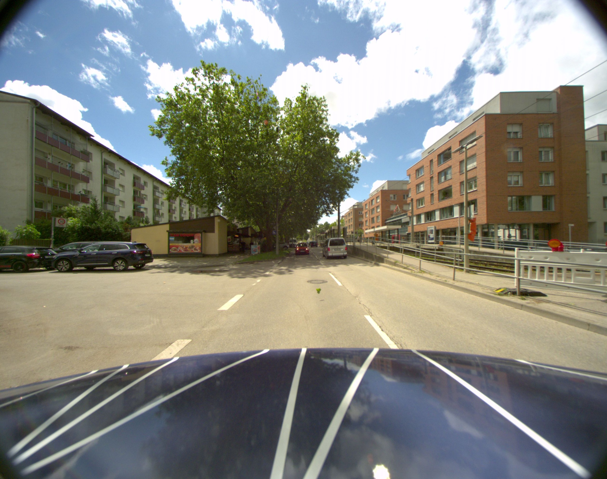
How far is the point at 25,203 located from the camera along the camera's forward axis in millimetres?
21045

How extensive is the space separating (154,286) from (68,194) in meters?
28.8

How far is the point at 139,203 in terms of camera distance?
4180 centimetres

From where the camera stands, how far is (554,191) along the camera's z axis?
24332 mm

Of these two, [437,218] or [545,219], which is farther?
[437,218]

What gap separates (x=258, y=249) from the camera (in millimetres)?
24966

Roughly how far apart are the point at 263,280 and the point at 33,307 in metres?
6.67

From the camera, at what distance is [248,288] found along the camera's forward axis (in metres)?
7.89

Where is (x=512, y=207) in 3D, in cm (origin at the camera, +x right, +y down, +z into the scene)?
(2421, -405, 2485)

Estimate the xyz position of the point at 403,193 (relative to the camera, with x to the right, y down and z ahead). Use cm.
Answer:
(2656, -1294, 5743)

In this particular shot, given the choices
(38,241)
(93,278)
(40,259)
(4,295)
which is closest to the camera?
(4,295)

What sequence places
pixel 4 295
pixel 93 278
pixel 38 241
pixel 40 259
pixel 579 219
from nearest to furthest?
pixel 4 295 → pixel 93 278 → pixel 40 259 → pixel 38 241 → pixel 579 219

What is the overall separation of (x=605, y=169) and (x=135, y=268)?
49.3 metres

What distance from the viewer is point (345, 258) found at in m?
19.0

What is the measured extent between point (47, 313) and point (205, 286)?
3.93 meters

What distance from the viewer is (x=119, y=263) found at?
11.9 m

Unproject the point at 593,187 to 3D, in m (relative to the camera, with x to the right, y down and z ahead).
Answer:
(34.56, -6.46, 25.49)

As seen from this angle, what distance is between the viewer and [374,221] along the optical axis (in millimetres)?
65965

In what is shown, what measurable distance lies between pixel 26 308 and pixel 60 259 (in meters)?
8.18

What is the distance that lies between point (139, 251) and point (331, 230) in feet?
96.3

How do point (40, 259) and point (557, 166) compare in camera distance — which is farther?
point (557, 166)

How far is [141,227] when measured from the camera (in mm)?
25780

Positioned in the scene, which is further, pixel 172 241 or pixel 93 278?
pixel 172 241
